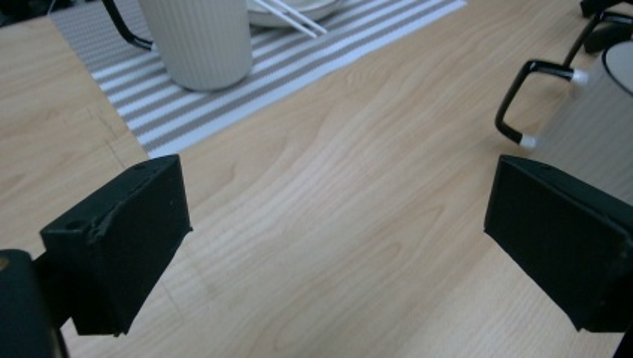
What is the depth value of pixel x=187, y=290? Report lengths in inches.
8 inches
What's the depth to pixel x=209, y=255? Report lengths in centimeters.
21 centimeters
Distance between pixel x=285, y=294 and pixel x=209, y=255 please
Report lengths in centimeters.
6 centimeters
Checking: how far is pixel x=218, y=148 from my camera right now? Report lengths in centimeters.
27 centimeters
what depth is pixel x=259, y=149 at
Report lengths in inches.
11 inches
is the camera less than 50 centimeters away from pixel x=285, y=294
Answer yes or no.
yes
